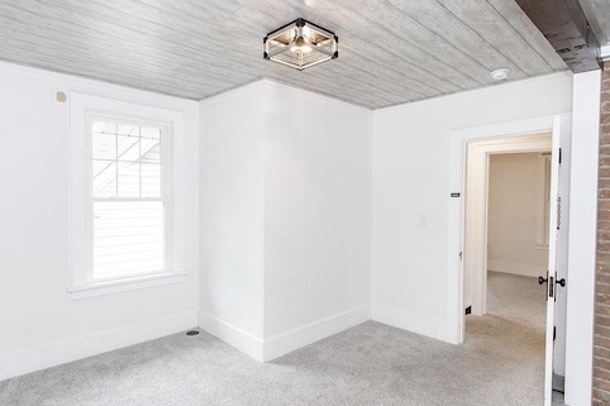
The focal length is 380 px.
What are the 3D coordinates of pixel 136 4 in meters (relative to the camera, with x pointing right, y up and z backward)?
(-0.88, 1.03, -1.97)

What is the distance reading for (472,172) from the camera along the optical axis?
4812 millimetres

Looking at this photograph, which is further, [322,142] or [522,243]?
[522,243]

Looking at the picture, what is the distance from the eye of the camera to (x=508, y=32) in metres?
2.34

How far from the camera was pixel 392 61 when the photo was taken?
2.84 metres

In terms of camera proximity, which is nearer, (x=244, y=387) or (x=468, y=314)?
(x=244, y=387)

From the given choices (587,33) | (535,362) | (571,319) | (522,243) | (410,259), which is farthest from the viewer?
(522,243)

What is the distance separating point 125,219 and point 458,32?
320 centimetres

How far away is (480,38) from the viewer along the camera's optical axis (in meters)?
2.43

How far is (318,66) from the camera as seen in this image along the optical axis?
9.67 ft

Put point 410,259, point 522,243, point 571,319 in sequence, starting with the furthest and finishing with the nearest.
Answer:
point 522,243, point 410,259, point 571,319

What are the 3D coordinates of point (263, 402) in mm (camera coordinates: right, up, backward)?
(-291, -1403, -2684)

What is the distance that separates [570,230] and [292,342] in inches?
94.5

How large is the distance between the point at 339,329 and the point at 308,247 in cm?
101

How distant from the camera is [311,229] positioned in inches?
149

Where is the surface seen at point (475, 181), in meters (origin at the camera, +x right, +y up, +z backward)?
(2.11, 0.27, -4.82)

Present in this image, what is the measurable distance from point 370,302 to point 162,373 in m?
2.38

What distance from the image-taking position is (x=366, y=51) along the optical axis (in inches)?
104

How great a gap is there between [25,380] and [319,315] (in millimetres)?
2508

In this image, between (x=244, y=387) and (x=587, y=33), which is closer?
(x=587, y=33)

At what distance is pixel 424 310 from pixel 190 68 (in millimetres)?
3227

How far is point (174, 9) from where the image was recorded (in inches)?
80.2

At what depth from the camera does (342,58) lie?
9.16 ft
